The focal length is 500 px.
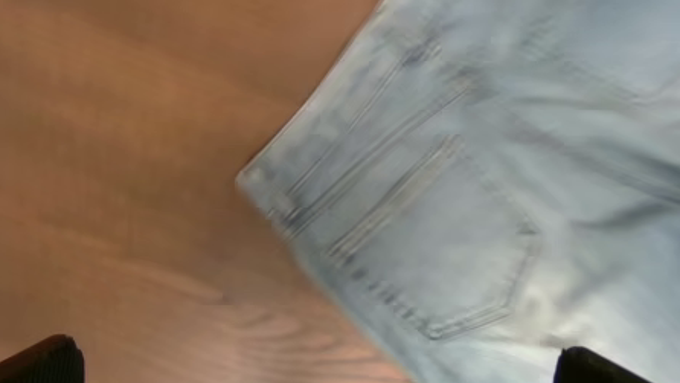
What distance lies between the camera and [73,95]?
15.29 inches

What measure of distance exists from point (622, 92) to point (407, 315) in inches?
9.04

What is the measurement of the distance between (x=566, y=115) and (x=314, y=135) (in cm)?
18.8

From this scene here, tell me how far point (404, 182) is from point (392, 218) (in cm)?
3.0

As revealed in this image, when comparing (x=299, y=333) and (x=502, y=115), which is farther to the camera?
(x=299, y=333)

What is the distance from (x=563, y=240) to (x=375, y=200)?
14.5cm

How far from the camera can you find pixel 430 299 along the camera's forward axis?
0.39m

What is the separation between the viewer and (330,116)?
0.38 meters

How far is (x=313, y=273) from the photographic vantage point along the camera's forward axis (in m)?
0.39

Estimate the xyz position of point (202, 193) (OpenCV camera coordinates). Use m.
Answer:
(-0.110, 0.001, 0.391)

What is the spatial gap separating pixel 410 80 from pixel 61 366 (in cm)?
32.6

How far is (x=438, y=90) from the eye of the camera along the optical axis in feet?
1.23

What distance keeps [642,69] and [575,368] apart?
1.144ft

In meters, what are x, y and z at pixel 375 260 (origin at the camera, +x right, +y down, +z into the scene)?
(0.028, 0.054, 0.389)

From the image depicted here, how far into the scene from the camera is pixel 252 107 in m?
0.38

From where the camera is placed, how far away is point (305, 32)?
37.5cm

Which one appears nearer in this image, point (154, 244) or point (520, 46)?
point (520, 46)

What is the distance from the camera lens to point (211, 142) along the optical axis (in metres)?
0.39

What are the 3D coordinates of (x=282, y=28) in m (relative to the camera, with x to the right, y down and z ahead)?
(-0.044, -0.124, 0.375)

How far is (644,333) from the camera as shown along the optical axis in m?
0.38
